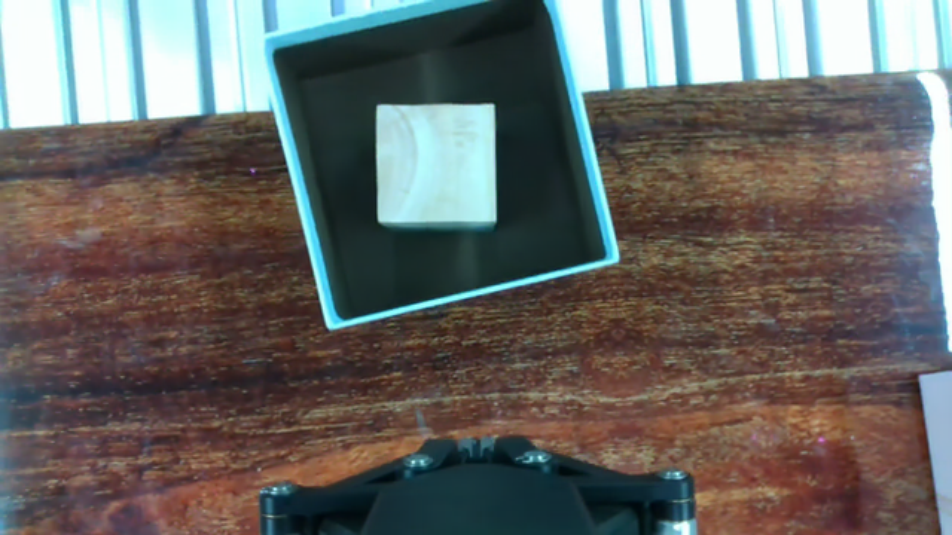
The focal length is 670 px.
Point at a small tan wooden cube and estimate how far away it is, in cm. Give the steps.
Pixel: (433, 164)
Edges: (436, 104), (436, 226)
Apparent size = 226 - 104 = 122 px
Actual size: about 6.1 cm
Distance from the camera = focal length * actual size / apparent size = 670 * 6.1 / 122 = 33.5 cm
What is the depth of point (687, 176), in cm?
40.2
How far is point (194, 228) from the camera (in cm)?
39.5
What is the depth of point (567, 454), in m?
0.399
